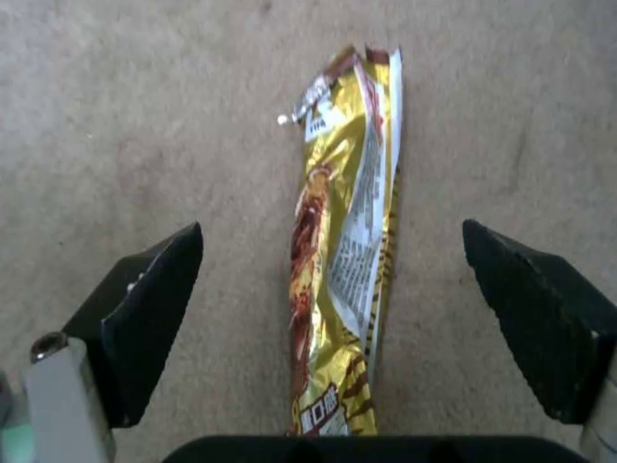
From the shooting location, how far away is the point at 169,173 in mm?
190

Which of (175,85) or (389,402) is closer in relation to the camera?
(389,402)

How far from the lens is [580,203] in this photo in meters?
0.17

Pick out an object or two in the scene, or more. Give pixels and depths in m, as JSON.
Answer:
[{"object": "yellow snack wrapper", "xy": [337, 257], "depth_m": 0.138}]

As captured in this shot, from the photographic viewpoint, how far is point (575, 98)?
18.8 cm

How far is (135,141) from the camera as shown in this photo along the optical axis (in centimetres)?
19.9

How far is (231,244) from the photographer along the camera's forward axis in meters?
0.17

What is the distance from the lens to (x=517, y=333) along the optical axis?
0.09m

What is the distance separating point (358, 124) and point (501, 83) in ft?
0.36

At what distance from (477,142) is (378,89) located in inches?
2.61

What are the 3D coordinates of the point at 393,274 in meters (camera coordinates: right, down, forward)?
(0.043, 0.017, 0.161)

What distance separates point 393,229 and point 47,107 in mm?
241

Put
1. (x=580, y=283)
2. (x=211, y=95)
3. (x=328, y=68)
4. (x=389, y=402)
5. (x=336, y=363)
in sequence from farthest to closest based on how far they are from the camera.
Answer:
(x=211, y=95), (x=328, y=68), (x=389, y=402), (x=336, y=363), (x=580, y=283)

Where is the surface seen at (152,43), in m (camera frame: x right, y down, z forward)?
(-0.116, -0.103, 0.227)

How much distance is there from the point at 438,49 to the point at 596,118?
0.315 feet

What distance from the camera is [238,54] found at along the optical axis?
0.22 metres

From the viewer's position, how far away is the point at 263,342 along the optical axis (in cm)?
15.5

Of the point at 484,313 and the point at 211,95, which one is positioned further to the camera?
the point at 211,95
